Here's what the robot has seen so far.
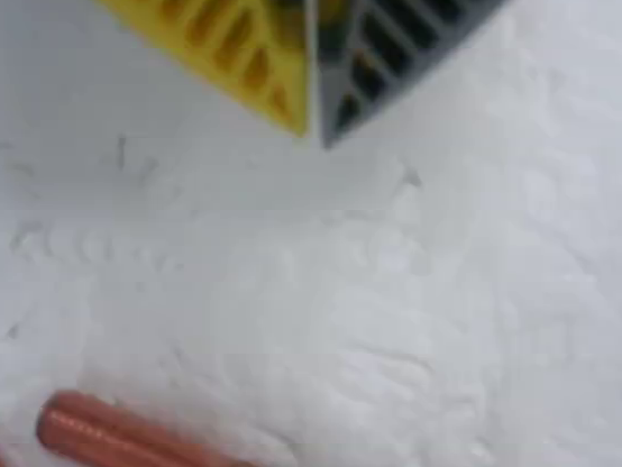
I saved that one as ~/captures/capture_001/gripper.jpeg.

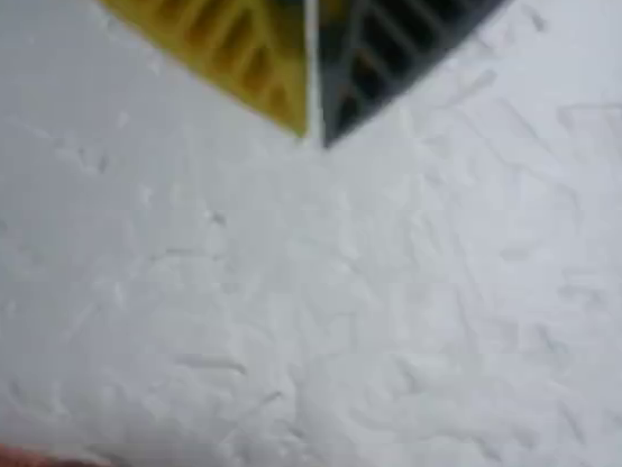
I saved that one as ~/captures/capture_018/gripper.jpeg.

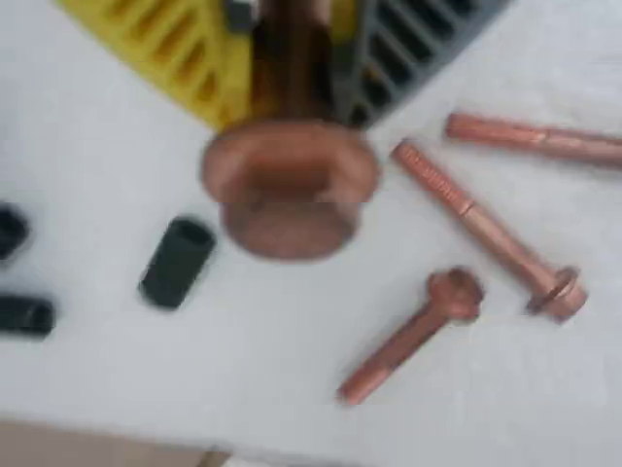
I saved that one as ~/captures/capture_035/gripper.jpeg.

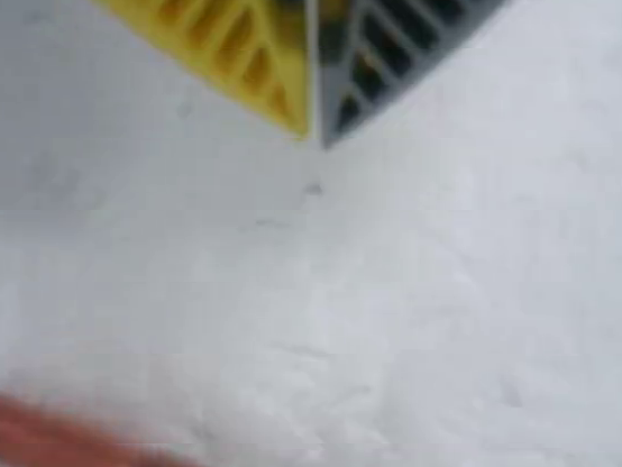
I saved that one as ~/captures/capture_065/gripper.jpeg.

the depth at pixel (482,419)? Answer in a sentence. In camera coordinates, pixel (482,419) has a depth of 6.1 inches.
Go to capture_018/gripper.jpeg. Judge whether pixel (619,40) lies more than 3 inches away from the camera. Yes.
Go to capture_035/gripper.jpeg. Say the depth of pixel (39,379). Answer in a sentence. The distance from the camera to pixel (39,379) is 8.9 inches.
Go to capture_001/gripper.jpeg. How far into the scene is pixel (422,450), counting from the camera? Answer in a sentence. In camera coordinates, pixel (422,450) has a depth of 5.0 inches.
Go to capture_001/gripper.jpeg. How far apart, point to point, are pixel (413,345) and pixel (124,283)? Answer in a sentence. The segment joining pixel (413,345) and pixel (124,283) has a length of 3.0 inches.
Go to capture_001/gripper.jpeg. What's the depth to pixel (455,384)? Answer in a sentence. The distance from the camera to pixel (455,384) is 5.1 inches.
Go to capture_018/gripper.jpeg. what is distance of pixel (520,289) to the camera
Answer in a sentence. The range from the camera to pixel (520,289) is 7.4 inches.
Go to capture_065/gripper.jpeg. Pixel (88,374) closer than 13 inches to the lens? Yes.
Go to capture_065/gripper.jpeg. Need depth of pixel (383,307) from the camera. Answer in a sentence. Pixel (383,307) is at a depth of 6.4 inches.
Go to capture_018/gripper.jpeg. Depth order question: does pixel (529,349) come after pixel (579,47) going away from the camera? Yes.
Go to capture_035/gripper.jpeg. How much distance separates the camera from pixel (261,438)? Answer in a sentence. Relative to the camera, pixel (261,438) sits at a depth of 8.8 inches.
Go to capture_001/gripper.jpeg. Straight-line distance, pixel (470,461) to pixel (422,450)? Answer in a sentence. The direct distance between pixel (470,461) and pixel (422,450) works out to 0.5 inches.
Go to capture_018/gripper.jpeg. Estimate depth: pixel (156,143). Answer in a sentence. The z-distance from the camera to pixel (156,143) is 7.0 inches.
